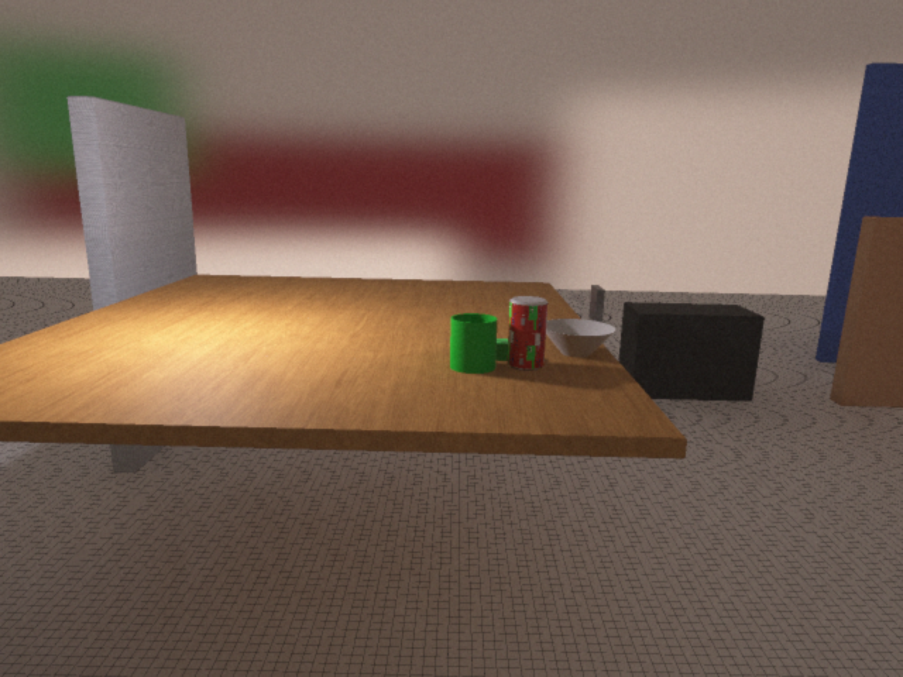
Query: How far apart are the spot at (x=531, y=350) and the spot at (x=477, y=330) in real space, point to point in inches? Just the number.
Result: 4.1
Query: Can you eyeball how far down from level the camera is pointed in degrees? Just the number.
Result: 14
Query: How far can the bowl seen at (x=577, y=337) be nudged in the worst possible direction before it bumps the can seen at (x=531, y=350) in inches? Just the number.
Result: 1.4
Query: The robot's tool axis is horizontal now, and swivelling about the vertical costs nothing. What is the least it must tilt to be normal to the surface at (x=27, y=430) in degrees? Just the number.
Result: 1
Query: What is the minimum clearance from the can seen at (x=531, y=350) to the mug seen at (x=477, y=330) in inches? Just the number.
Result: 0.9
